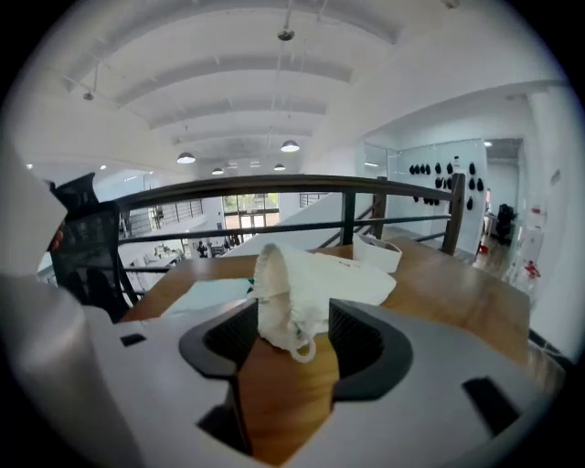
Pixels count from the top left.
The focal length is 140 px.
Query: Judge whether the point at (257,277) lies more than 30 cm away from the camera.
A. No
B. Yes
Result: A
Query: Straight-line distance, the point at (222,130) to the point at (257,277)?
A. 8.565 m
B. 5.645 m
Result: B
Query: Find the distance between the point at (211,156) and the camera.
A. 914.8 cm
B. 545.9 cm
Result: B
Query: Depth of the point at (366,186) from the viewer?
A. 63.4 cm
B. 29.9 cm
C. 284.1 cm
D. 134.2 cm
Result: A
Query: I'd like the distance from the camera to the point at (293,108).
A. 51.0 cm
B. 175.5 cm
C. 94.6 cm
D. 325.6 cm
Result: D
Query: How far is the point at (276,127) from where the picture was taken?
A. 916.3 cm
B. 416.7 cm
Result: B
